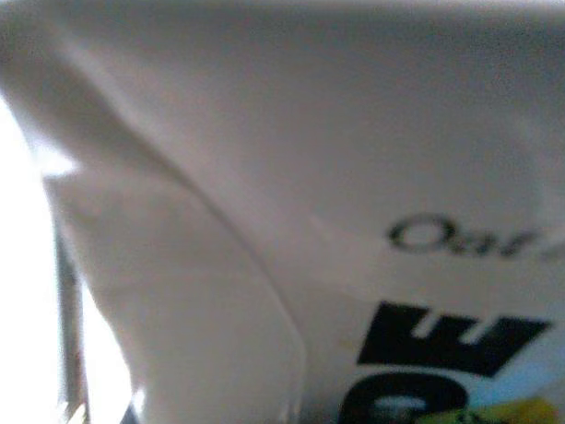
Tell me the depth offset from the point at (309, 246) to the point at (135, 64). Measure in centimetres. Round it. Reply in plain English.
I'd say 3 cm.
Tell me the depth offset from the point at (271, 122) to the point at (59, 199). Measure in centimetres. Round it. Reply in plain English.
I'd say -6 cm.
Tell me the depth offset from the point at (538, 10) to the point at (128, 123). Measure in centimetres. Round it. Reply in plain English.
I'd say 4 cm.
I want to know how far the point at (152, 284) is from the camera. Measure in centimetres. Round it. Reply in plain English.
It's 13 cm away.
